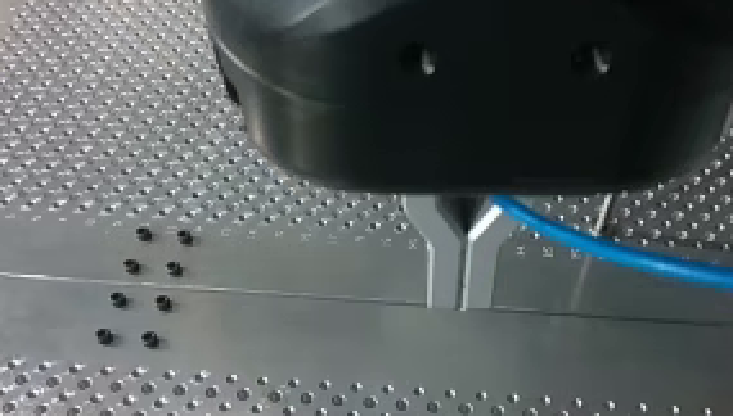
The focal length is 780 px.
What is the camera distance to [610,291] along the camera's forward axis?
1.776 ft

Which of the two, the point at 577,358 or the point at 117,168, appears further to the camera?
the point at 117,168

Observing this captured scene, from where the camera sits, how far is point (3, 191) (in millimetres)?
615

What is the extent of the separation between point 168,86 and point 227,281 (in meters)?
0.232

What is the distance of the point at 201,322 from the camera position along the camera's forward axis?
1.734 feet

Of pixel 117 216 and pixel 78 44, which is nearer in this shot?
pixel 117 216

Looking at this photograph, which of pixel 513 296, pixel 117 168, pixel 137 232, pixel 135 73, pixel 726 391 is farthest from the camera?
pixel 135 73

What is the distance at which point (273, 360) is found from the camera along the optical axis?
50.6 centimetres

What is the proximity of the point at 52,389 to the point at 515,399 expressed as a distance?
0.952 feet

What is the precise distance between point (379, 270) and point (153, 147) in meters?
0.225

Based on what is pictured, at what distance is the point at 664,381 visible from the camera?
49.0 centimetres

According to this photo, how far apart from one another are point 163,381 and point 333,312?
11.8cm

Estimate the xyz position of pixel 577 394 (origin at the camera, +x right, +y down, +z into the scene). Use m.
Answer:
(0.134, 0.118, 0.485)

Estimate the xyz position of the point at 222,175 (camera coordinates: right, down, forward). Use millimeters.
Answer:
(-113, -25, 625)

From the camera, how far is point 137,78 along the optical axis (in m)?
0.712

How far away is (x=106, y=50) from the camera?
2.428ft

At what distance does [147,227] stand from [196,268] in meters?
0.057

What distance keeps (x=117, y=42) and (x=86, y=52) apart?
29 millimetres

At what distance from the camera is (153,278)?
555mm

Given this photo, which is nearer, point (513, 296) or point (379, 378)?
point (379, 378)

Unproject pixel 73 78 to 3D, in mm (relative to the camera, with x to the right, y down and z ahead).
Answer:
(-258, -114, 712)

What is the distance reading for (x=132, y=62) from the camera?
28.57 inches

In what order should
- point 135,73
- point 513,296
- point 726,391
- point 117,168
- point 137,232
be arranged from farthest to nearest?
point 135,73 → point 117,168 → point 137,232 → point 513,296 → point 726,391
